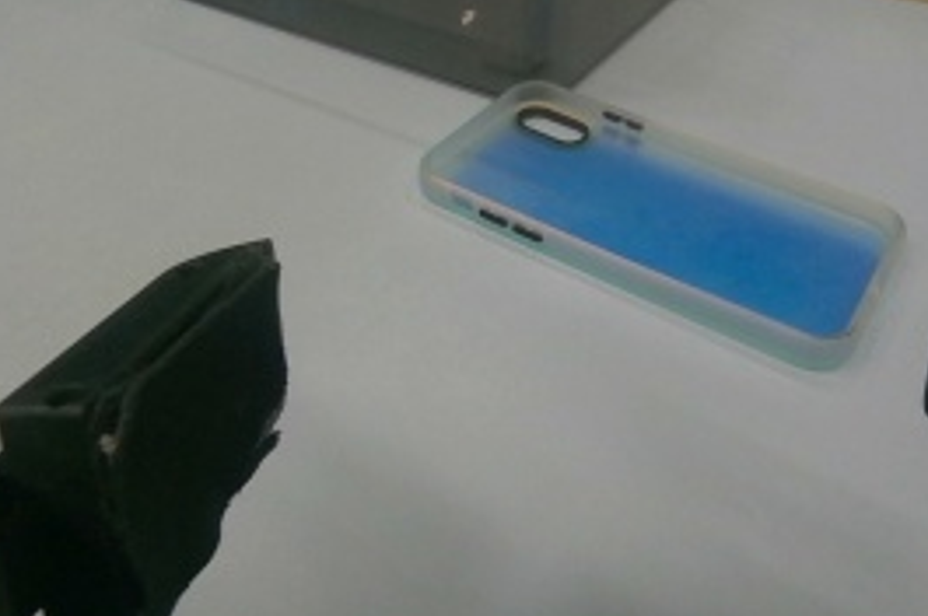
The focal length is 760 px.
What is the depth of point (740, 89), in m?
0.32
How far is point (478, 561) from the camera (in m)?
0.16
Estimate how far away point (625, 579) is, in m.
0.16
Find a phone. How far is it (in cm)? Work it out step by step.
Location: (705, 232)
Endpoints: (445, 140), (872, 297)
Size in pixels = √((872 − 445)² + (297 − 140)²) = 455 px
Actual size ≈ 15.3 cm
Depth = focal length × actual size ÷ size in pixels = 760 × 15.3 ÷ 455 = 25.6 cm
